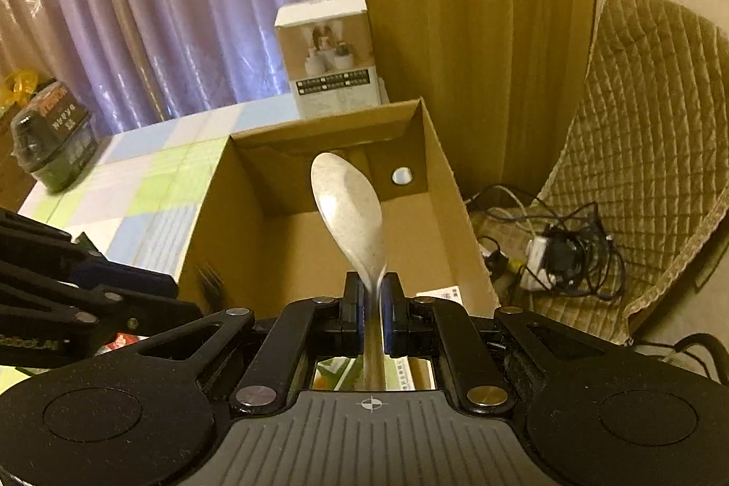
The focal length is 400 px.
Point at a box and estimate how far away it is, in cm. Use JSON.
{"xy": [323, 35], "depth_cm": 52.4}
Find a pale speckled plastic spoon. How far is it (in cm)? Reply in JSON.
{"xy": [347, 200], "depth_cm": 14.6}
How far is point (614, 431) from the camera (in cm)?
4.2
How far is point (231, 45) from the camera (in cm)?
149.4
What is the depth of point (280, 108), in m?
0.702
